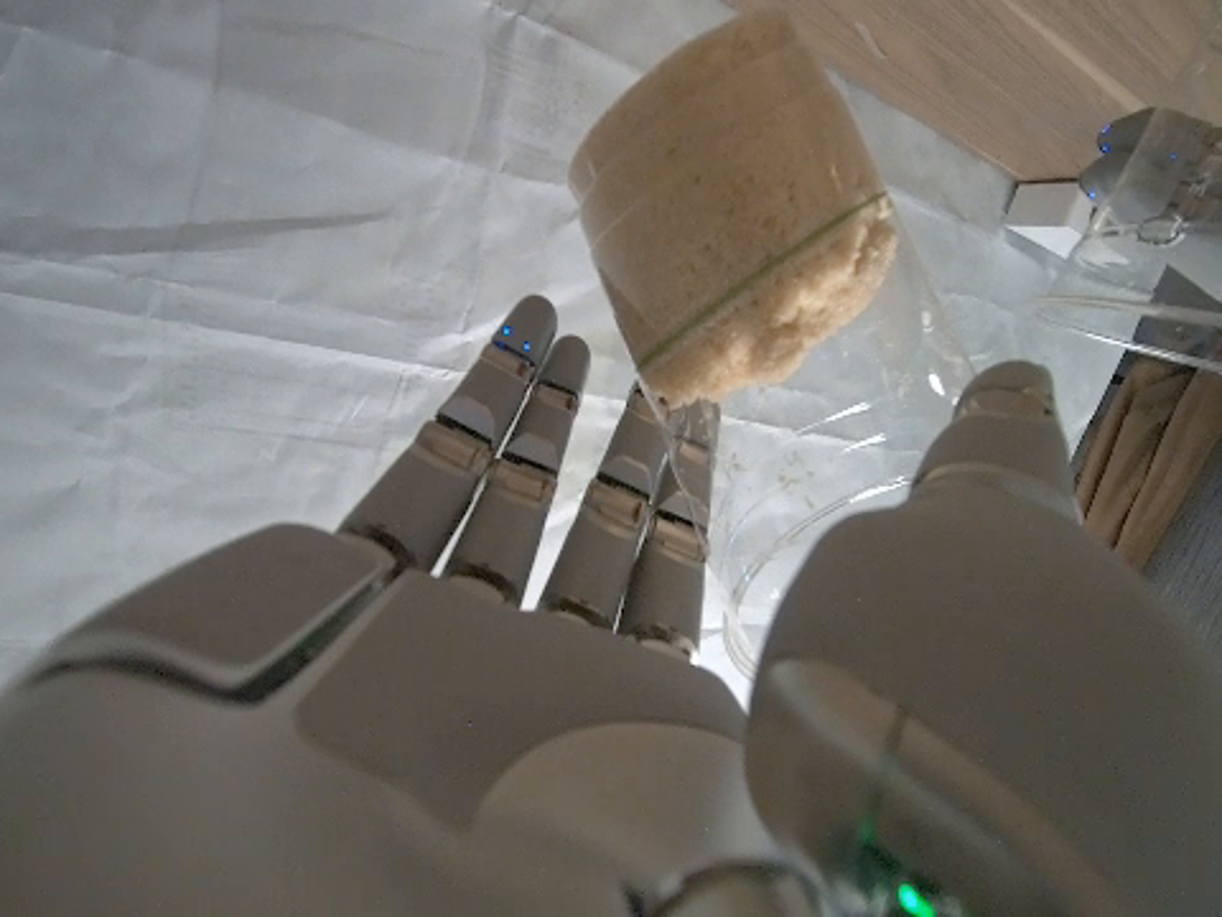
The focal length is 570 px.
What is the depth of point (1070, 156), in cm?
56.3
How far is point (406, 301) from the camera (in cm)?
44.7
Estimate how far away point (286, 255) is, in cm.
40.7
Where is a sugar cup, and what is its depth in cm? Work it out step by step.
Position in the image: (737, 217)
Edges: (640, 375), (930, 287)
Size in pixels = sqrt((930 - 640)^2 + (375 - 287)^2) = 303 px
Physical size: about 5.8 cm
Depth = focal length * physical size / size in pixels = 570 * 5.8 / 303 = 10.9 cm
